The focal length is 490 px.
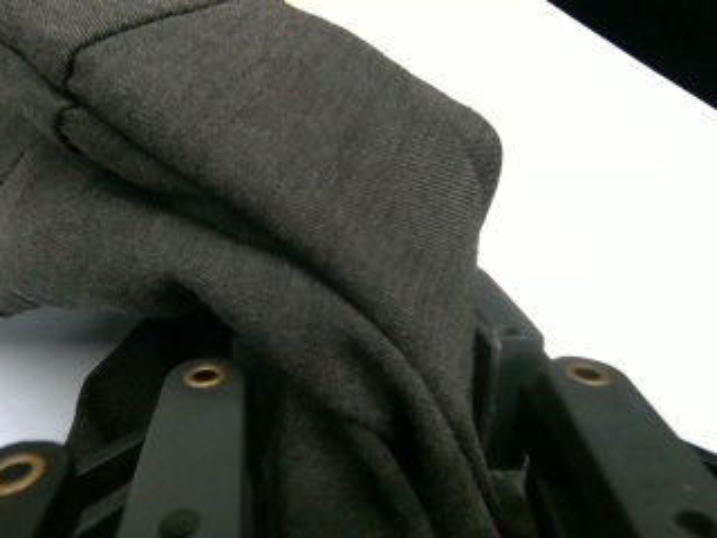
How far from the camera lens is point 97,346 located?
17.7 centimetres

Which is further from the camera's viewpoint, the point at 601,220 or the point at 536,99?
the point at 536,99

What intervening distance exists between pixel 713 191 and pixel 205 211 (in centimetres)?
36.2

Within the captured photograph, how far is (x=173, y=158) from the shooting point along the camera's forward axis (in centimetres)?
6.7

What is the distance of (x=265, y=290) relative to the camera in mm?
71

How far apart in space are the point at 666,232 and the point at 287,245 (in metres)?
0.296

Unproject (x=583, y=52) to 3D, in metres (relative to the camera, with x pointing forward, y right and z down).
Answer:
(0.403, 0.178, -0.173)

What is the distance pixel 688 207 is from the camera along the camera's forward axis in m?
0.316

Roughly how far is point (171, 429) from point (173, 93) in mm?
47

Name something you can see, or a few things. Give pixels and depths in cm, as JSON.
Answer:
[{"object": "cloth", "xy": [287, 169], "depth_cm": 7.2}]

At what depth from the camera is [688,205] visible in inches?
12.52

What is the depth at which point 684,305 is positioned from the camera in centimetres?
26.7

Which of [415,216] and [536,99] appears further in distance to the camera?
[536,99]

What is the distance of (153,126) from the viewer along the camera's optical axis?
0.066 meters

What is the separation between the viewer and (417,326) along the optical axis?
7.3 cm

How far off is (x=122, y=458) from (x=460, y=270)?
0.184 ft

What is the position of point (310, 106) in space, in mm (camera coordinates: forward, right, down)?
(76, -8, -26)

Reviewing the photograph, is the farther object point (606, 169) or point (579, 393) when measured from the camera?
point (606, 169)
